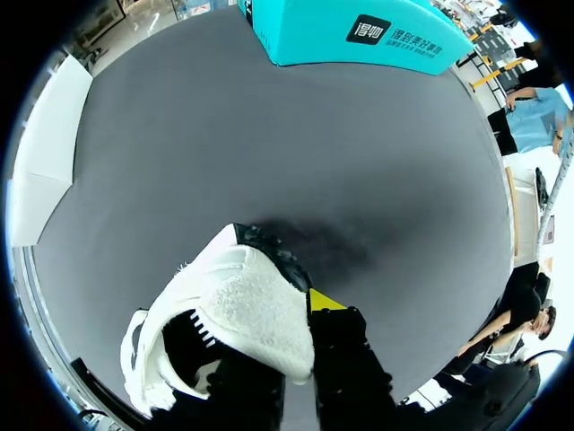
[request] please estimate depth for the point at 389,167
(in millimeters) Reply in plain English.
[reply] Along the camera's viewing axis, the point at 389,167 is 218 millimeters out.
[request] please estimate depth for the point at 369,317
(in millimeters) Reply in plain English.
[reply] Along the camera's viewing axis, the point at 369,317 is 210 millimeters out.
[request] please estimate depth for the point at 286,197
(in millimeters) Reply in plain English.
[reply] Along the camera's viewing axis, the point at 286,197 is 194 millimeters out.
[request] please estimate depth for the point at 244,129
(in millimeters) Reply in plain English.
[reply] Along the camera's viewing axis, the point at 244,129 is 187 millimeters out.
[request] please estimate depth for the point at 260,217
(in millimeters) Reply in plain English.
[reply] Along the camera's viewing axis, the point at 260,217 is 189 millimeters out.
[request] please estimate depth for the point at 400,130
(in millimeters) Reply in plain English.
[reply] Along the camera's viewing axis, the point at 400,130 is 224 millimeters out.
